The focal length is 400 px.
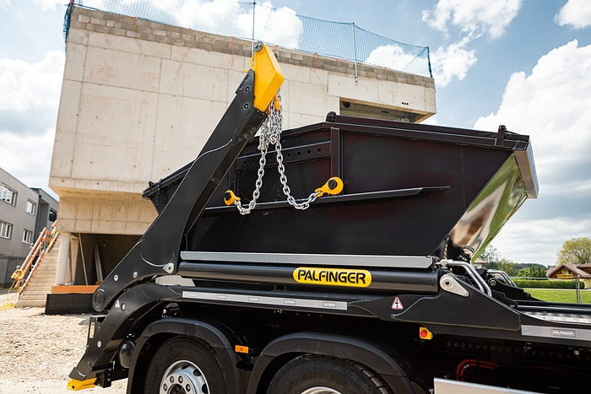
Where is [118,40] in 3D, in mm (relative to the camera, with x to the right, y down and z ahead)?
(-5816, -5136, 13289)

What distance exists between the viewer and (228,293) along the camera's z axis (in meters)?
3.16

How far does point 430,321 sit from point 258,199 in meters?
1.77

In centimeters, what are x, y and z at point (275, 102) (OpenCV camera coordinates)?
(-17, -79, 338)

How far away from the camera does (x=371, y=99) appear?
1605cm

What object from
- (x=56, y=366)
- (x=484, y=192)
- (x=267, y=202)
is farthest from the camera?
(x=56, y=366)

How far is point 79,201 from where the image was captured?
45.9ft

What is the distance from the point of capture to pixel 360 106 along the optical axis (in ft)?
56.3

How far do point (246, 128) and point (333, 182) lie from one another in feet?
2.90

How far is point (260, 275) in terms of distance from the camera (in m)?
3.07

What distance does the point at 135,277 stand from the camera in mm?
3805

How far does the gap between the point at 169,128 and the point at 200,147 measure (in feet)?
3.85

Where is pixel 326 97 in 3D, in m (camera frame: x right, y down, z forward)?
(1.17, -3.78, 15.34)

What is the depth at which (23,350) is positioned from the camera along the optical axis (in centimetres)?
795

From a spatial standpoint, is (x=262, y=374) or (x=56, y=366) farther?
(x=56, y=366)

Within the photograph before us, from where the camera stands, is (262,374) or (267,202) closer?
(262,374)

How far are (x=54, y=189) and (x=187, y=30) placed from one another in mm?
6838

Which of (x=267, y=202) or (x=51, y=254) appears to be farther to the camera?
(x=51, y=254)

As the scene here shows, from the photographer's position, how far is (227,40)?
14500 millimetres

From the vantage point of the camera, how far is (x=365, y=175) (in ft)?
9.93

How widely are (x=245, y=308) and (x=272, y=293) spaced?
616 mm

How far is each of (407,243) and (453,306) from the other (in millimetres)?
600

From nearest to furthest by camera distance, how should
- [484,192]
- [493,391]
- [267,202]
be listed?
[493,391] < [484,192] < [267,202]
